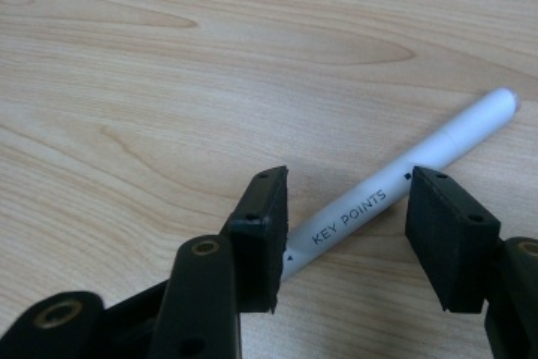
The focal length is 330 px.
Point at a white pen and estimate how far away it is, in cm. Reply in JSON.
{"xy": [334, 223], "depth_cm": 10.7}
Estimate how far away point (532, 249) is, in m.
0.07
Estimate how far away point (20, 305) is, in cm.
12.8
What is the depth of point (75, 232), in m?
0.13
